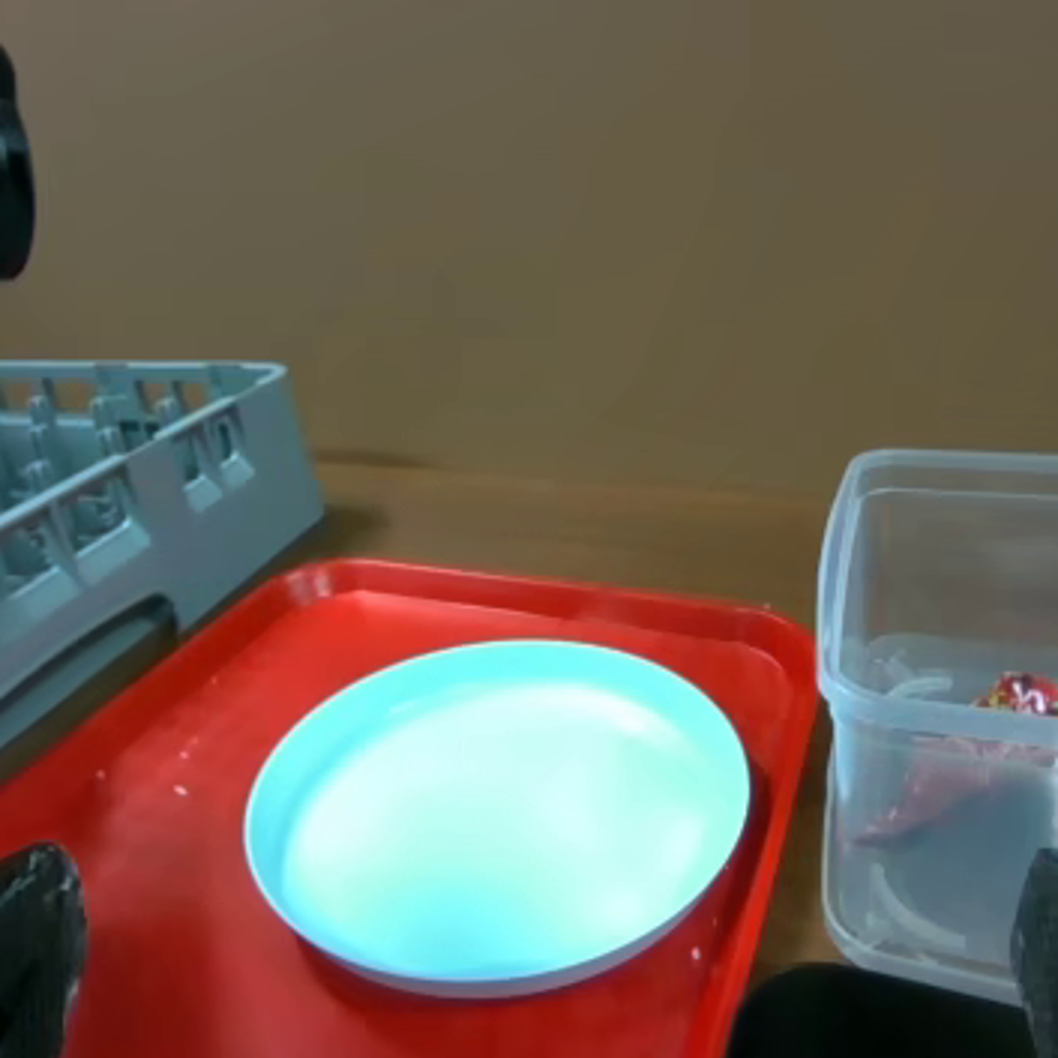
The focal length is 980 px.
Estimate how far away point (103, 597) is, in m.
0.474
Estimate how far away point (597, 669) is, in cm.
42.7
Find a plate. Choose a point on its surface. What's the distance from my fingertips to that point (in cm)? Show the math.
Where the fingertips would meet: pixel (546, 893), depth ≈ 9.5 cm
Plate: pixel (502, 798), depth ≈ 37.6 cm
Ahead = object depth - fingertip depth = 37.6 - 9.5 = 28.1 cm
Right of the fingertips ≈ -1.8 cm
Down from the fingertips ≈ 6.7 cm
Total distance = √(ahead² + right² + down²) = √(28.1² + (-1.8)² + 6.7²) = 28.9 cm
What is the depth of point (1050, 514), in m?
0.379
